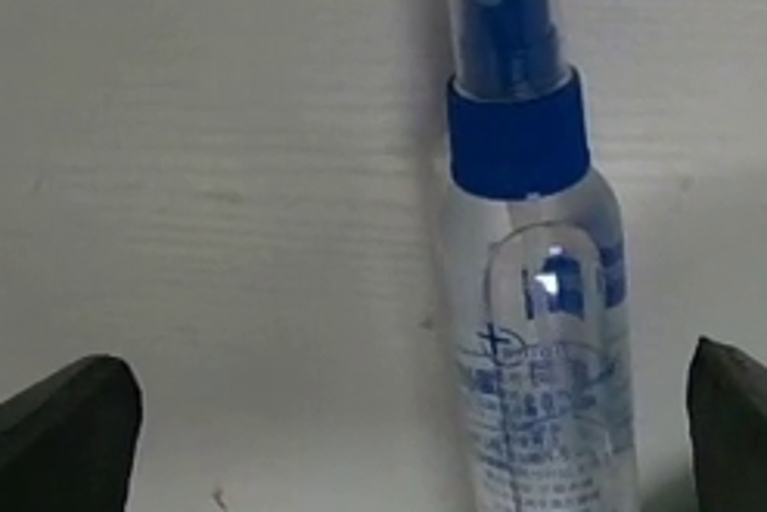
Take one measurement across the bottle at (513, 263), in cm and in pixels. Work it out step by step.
Physical size ~ 3.2 cm
Edges: (442, 267), (625, 257)
Size in pixels = sqrt((625 - 442)**2 + (267 - 257)**2) = 183 px
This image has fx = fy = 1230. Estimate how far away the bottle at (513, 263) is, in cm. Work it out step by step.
Depth = focal length * physical size / size in pixels = 1230 * 3.2 / 183 = 21.5 cm
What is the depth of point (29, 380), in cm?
23.4
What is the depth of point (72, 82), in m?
0.206
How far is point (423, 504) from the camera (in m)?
0.261
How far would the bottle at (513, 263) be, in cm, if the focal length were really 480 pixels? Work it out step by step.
Depth = focal length * physical size / size in pixels = 480 * 3.2 / 183 = 8.4 cm
